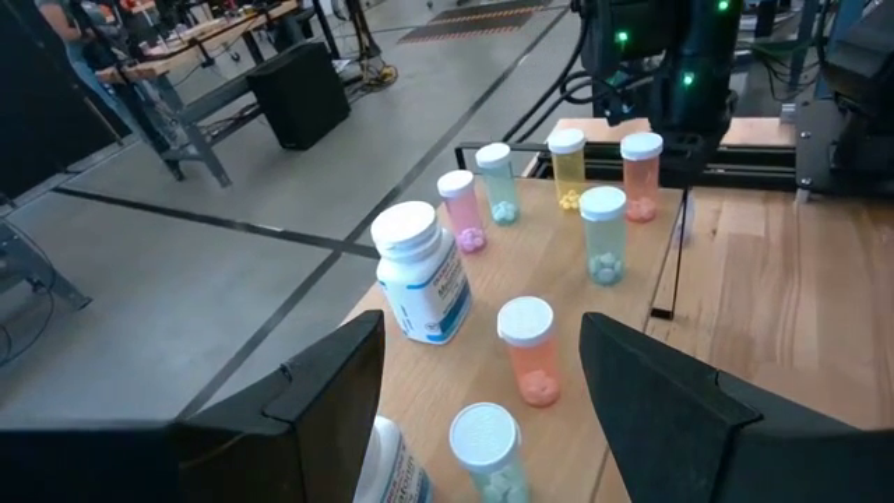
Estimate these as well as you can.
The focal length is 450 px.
Looking at the image, how far left or right of the fingertips is the pink vial located at 457,182? [centimeters] Answer in a sentence. Centering the tool tip on the pink vial located at 457,182 calls for a sideways translation of 0.6 cm to the left.
Looking at the image, how far left or right of the fingertips is the white bottle located at 421,273? [centimeters] Answer in a sentence. Centering the tool tip on the white bottle located at 421,273 calls for a sideways translation of 2.7 cm to the left.
Looking at the image, how far left or right of the fingertips is the pink bottle located at 640,144? [centimeters] Answer in a sentence. Centering the tool tip on the pink bottle located at 640,144 calls for a sideways translation of 11.8 cm to the right.
